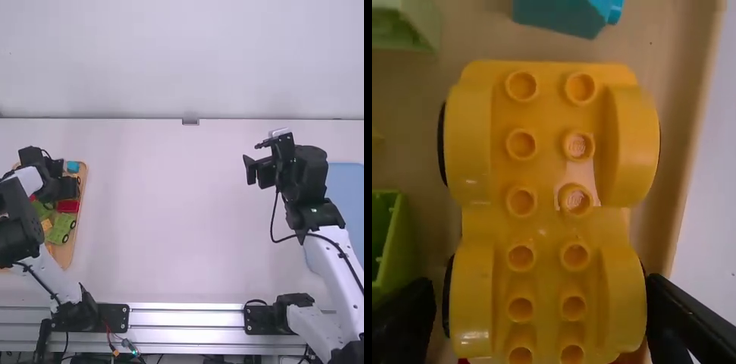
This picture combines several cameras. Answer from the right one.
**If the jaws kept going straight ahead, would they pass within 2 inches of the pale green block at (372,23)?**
no

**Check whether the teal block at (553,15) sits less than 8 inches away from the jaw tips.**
yes

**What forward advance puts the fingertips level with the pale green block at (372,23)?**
Roughly 0.9 inches ahead of the tips.

